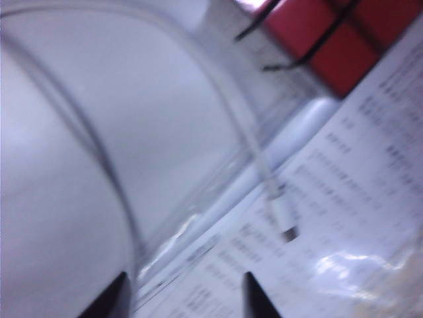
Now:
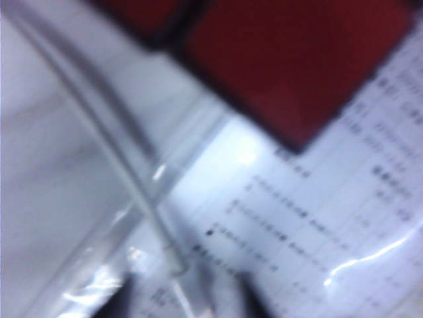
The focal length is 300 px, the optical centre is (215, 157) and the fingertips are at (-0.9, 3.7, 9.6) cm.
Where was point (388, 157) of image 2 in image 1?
[397, 141]
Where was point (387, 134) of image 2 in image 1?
[396, 126]
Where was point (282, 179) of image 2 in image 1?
[332, 153]
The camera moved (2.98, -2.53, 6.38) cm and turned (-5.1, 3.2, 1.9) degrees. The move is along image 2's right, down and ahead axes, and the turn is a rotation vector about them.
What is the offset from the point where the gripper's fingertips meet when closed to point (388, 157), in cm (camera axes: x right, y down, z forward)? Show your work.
Same point in image 1: (397, 141)
Lens distortion: small
With the camera's turn undone = (397, 141) rotated by (5.1, -3.2, -1.9) degrees = (375, 109)
Disparity in y = 109 - 157 = -48 px
Pixels from centre = 109 - 157 = -48 px
Depth = (focal length · move down - pixels from centre · move ahead) / disparity = (300 · (-2.53) - (-48) · 6.38) / (-48) = (-759 - (-306.24)) / (-48) = -452.76 / (-48) = 9.4 cm
Right of the camera = (x - centre x) · depth / focal length = (388 - 215) · 9.4 / 300 = 5.4 cm
Down from the camera = (y - centre y) · depth / focal length = (157 - 157) · 9.4 / 300 = 0.0 cm
Offset = (right, down, depth) - fingertips = (5.4, 0.0, 9.4) - (-0.9, 3.7, 9.6) = (6.3, -3.7, -0.2) cm
Between the fingers? no
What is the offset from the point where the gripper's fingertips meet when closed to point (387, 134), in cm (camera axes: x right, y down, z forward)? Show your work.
Same point in image 1: (396, 126)
Lens distortion: small
With the camera's turn undone = (396, 126) rotated by (5.1, -3.2, -1.9) degrees = (375, 94)
Disparity in y = 94 - 134 = -40 px
Pixels from centre = 94 - 157 = -63 px
Depth = (focal length · move down - pixels from centre · move ahead) / disparity = (300 · (-2.53) - (-63) · 6.38) / (-40) = (-759 - (-401.94)) / (-40) = -357.06 / (-40) = 8.9 cm
Right of the camera = (x - centre x) · depth / focal length = (387 - 215) · 8.9 / 300 = 5.1 cm
Down from the camera = (y - centre y) · depth / focal length = (134 - 157) · 8.9 / 300 = -0.7 cm
Offset = (right, down, depth) - fingertips = (5.1, -0.7, 8.9) - (-0.9, 3.7, 9.6) = (6.0, -4.4, -0.7) cm
Between the fingers? no
